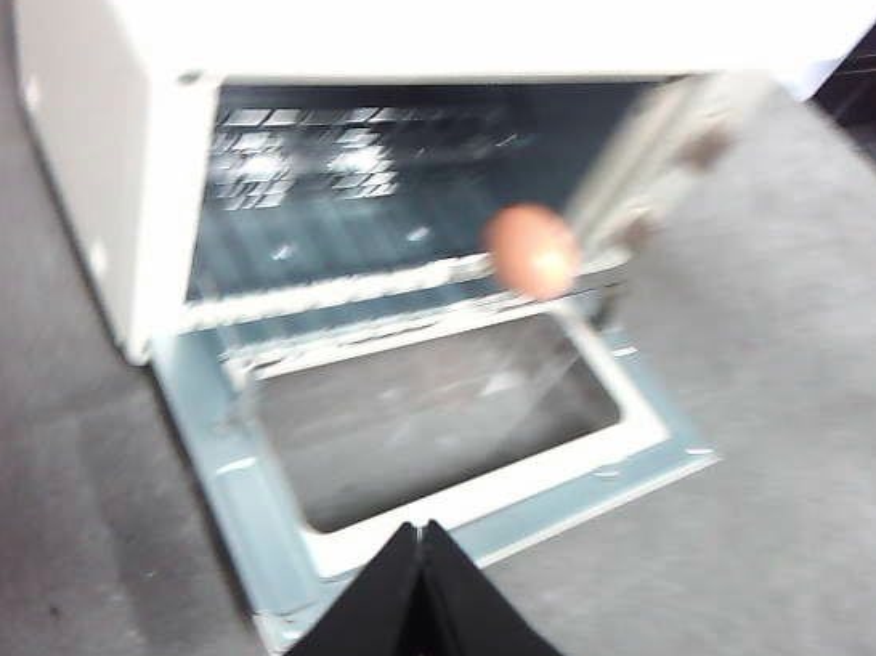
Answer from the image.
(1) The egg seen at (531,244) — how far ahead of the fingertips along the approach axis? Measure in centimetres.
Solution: I'd say 31.5 centimetres.
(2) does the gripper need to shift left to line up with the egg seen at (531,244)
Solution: No
